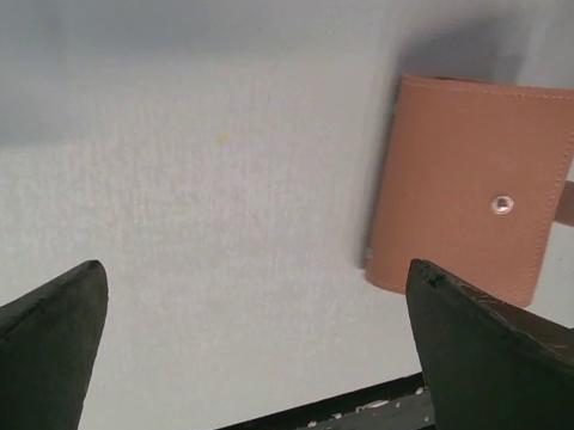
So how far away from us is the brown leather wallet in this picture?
approximately 0.225 m
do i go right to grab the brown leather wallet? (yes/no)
yes
